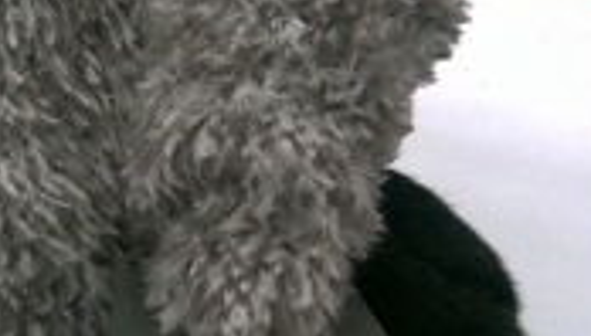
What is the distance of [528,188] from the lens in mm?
286

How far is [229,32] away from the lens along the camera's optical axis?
9.2 centimetres

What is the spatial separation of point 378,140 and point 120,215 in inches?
1.33

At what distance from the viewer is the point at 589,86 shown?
12.25 inches

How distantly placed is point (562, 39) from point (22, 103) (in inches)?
10.94

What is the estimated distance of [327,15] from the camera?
9.3 centimetres

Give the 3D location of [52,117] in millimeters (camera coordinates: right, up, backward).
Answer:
(-32, 7, -94)

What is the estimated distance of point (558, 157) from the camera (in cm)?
29.2

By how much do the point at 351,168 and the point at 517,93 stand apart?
240 mm

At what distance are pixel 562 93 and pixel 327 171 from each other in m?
0.246

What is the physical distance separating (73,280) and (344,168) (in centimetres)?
3.7

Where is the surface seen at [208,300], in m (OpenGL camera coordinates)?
(-0.009, -0.014, -0.079)

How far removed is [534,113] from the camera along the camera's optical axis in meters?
0.307

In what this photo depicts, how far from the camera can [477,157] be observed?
298mm

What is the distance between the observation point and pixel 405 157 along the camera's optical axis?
0.303 meters

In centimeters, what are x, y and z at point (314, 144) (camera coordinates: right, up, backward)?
(0.2, 0.3, -8.7)

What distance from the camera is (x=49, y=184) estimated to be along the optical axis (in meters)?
0.093
